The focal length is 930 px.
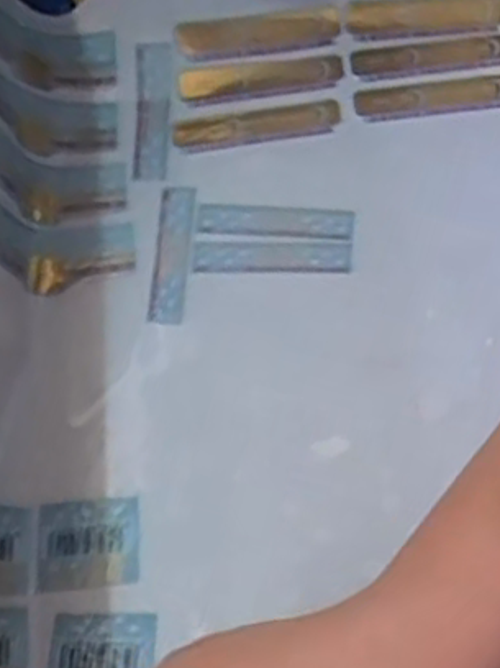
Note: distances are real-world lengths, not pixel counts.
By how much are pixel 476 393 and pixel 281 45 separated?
0.241 metres

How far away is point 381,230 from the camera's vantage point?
0.503 meters

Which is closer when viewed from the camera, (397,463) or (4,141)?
(397,463)

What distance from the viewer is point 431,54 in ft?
1.820

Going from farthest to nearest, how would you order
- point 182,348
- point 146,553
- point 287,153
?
point 287,153, point 182,348, point 146,553

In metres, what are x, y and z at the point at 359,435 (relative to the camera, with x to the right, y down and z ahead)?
(0.054, 0.049, 0.450)

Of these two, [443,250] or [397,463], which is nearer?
[397,463]

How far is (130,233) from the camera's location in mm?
525

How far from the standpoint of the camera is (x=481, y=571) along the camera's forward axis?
26.3cm

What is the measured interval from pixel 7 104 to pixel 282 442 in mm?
236

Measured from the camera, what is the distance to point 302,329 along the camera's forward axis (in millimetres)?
482

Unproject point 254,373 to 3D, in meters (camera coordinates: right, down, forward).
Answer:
(0.003, 0.020, 0.474)

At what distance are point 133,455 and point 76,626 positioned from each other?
3.36 inches

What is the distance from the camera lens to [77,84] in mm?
569

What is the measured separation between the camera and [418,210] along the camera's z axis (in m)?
0.506

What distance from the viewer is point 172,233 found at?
52.2cm

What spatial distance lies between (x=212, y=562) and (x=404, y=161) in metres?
0.244

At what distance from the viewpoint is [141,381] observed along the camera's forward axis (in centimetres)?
48.4

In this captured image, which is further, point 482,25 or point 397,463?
point 482,25

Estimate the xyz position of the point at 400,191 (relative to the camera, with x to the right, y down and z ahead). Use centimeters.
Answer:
(8.3, -7.6, 51.4)

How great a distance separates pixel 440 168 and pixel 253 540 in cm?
23.0

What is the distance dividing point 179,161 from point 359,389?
0.173 meters

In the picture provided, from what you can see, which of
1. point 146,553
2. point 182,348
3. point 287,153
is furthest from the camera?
point 287,153
